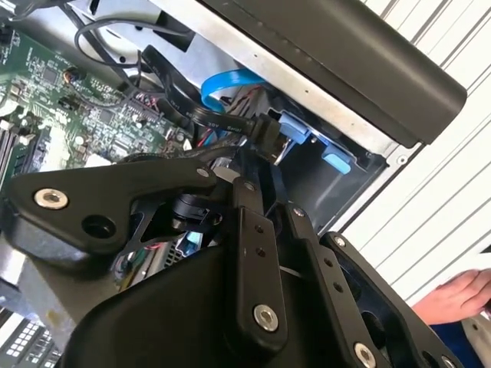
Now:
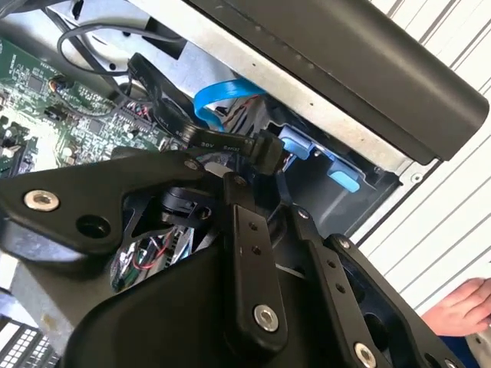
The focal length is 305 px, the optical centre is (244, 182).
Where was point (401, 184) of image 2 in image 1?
[388, 165]
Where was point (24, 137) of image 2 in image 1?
[39, 126]
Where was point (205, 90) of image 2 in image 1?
[211, 78]
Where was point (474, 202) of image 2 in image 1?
[467, 193]
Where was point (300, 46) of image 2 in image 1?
[296, 39]
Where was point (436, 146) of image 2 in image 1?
[418, 130]
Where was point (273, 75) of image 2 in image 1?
[272, 65]
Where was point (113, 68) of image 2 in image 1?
[123, 61]
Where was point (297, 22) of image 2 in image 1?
[294, 18]
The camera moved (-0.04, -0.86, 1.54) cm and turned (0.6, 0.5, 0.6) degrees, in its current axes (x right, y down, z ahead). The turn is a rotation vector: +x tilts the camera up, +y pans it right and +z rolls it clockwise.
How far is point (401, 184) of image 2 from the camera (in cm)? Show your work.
In image 1: (388, 165)
Lens distortion: small
With the camera's turn undone = (388, 165) rotated by (-0.6, -0.5, -0.6) degrees = (385, 167)
Disparity in y = 167 − 184 = -17 px
Pixels from centre = 167 − 182 = -15 px
Depth = (focal length × move down − pixels from centre × move ahead) ÷ disparity = (305 × (-0.86) − (-15) × 1.54) ÷ (-17) = (-262.3 − (-23.1)) ÷ (-17) = -239.2 ÷ (-17) = 14.1 cm
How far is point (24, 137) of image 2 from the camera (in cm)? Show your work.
In image 1: (39, 126)
Lens distortion: small
With the camera's turn undone = (39, 126) rotated by (-0.6, -0.5, -0.6) degrees = (35, 131)
Disparity in x = 35 − 24 = 11 px
Pixels from centre = 35 − 244 = -209 px
Depth = (focal length × move right − pixels from centre × move ahead) ÷ disparity = (305 × (-0.04) − (-209) × 1.54) ÷ 11 = (-12.2 − (-321.86)) ÷ 11 = 309.66 ÷ 11 = 28.2 cm
